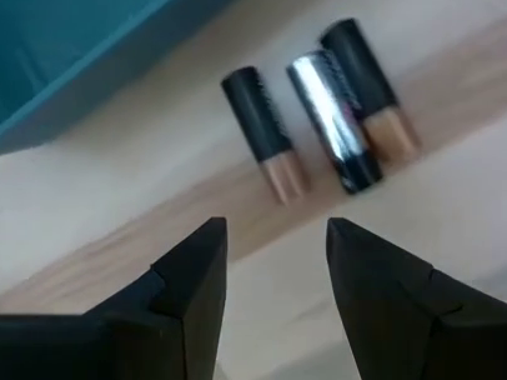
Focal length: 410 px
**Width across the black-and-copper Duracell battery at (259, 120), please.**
0.5 inches

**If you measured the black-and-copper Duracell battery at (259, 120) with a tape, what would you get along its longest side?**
1.9 inches

